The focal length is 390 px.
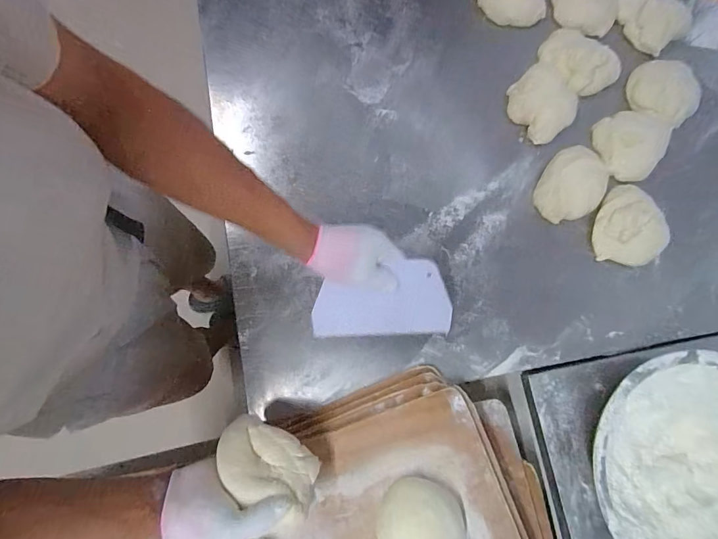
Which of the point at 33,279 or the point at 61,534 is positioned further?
the point at 61,534

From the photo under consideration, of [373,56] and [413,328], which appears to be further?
[373,56]

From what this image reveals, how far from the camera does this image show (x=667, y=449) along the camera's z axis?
20.29 inches

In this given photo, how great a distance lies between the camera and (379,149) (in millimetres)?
650

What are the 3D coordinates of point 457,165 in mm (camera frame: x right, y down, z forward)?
(163, -170, 639)

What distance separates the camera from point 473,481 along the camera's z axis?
49.1 centimetres

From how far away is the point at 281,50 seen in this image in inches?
27.61

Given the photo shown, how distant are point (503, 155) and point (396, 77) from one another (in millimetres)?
228

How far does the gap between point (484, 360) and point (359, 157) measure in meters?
0.377

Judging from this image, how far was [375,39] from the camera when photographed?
0.691m

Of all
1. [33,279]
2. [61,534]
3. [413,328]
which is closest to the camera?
[33,279]

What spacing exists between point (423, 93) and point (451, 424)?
0.533 m

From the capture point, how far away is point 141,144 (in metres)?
0.361

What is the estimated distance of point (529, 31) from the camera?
0.693m

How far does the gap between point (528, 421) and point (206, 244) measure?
73.5 centimetres

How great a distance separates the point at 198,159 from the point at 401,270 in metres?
0.265

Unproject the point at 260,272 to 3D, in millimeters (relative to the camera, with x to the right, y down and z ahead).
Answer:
(-153, 5, 599)

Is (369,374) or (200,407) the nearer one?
(369,374)

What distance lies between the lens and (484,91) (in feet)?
2.187

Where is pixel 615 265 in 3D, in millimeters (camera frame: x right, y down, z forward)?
(403, -6, 610)

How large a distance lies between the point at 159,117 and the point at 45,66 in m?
0.092

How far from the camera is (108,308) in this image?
0.437 metres

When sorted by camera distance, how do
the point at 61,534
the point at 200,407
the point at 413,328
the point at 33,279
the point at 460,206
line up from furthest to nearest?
the point at 200,407 > the point at 460,206 > the point at 413,328 > the point at 61,534 > the point at 33,279
